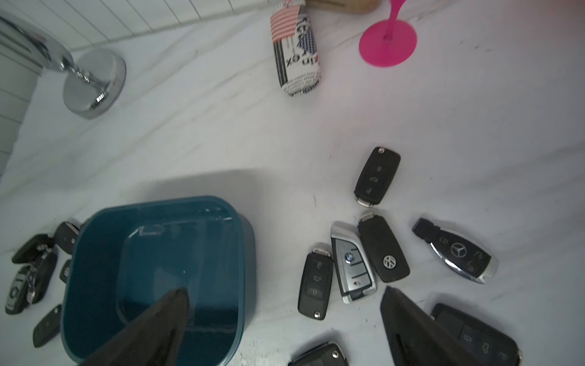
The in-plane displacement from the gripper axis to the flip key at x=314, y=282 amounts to 1in to the right and 4in down.
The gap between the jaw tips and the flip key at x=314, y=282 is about 6in.
